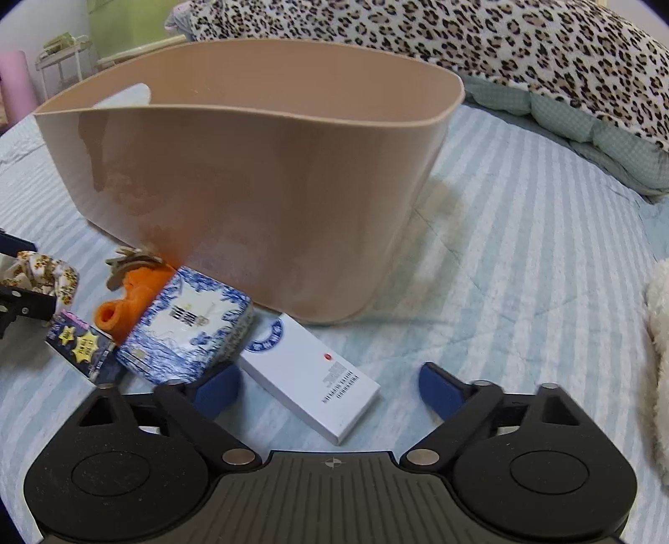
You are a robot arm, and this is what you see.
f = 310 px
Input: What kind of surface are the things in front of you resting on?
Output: A striped bedspread
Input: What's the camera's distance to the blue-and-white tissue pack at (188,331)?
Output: 13.5 cm
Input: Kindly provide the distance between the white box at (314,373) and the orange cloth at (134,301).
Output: 9.9 cm
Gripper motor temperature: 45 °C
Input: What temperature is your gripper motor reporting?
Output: 45 °C
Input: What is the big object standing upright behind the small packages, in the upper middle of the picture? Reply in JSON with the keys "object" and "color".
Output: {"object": "plastic bin", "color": "beige"}
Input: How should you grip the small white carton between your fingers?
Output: Close your fingers gently on its sides so that the thin carton isn't crushed.
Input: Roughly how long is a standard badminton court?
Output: A standard badminton court is about 13.4 metres long.
